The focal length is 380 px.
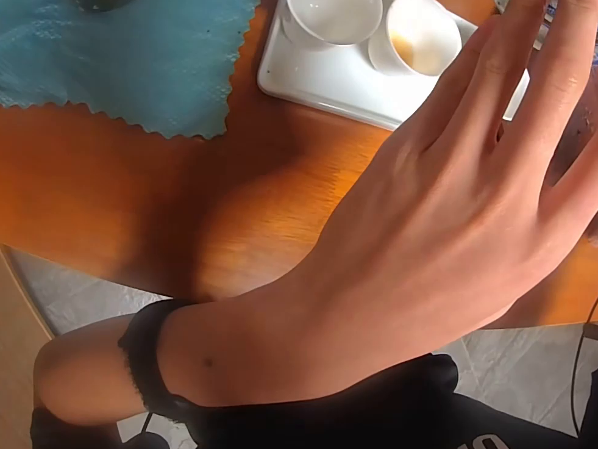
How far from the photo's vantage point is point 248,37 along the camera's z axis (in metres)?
0.237

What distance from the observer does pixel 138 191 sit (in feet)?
0.756

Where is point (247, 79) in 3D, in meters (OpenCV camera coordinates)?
(-0.037, -0.097, 0.240)

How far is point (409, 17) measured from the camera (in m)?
0.207

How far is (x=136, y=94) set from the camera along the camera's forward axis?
0.219 m

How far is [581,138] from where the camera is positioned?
0.342 metres

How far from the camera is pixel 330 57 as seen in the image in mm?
253

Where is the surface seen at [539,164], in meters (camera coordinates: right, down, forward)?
(0.074, -0.016, 0.098)

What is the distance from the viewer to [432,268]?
11.9 cm

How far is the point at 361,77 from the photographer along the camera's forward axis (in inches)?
10.29

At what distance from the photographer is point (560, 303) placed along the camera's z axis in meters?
0.374

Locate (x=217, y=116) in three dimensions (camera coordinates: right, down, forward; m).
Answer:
(-0.055, -0.069, 0.237)
